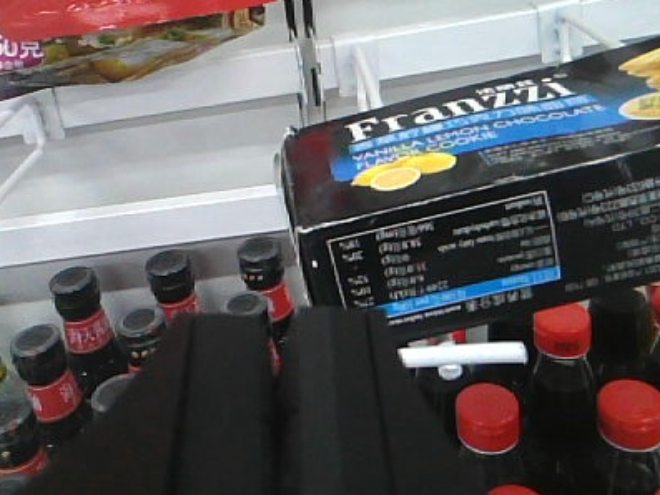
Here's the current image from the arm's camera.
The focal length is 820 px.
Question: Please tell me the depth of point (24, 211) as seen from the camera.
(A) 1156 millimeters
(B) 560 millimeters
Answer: B

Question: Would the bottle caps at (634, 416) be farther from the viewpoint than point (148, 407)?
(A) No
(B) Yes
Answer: B

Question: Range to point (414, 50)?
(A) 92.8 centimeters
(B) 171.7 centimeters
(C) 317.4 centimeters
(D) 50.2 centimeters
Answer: D

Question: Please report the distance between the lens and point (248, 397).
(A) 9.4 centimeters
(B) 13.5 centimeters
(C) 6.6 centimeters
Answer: A

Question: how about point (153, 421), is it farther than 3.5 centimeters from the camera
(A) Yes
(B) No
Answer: A

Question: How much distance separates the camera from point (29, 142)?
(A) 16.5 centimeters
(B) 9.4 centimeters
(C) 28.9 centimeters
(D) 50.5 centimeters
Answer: D

